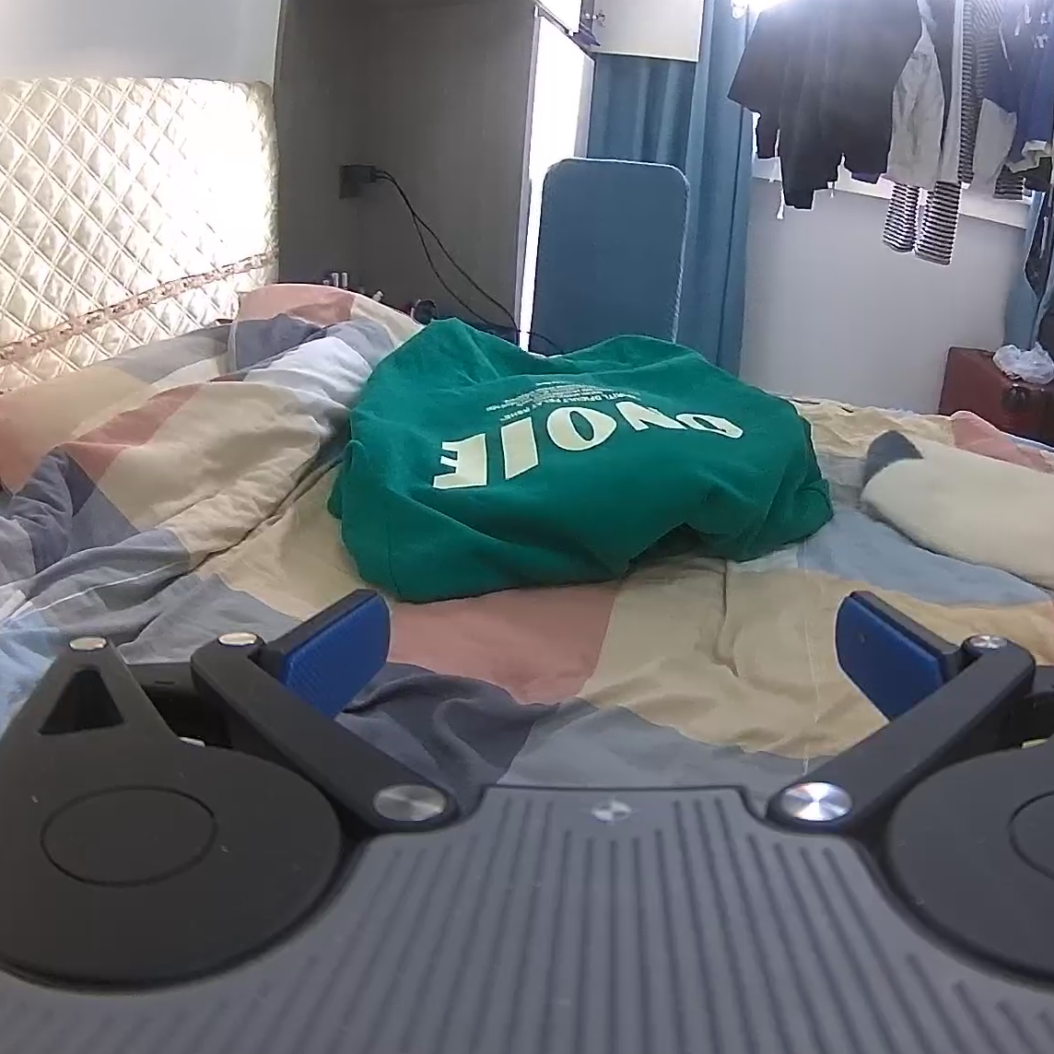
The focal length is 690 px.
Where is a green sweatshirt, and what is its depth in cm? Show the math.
Position in the image: (496, 468)
Edge pixels: (340, 472), (800, 417)
Size in the image = √((800 − 340)² + (472 − 417)²) = 463 px
Physical size ≈ 50.5 cm
Distance = focal length × physical size ÷ size in the image = 690 × 50.5 ÷ 463 = 75.3 cm
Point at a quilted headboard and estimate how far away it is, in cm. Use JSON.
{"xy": [61, 227], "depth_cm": 71.3}
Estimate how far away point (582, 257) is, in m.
1.681
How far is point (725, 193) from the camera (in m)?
2.323
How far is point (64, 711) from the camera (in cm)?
6.5
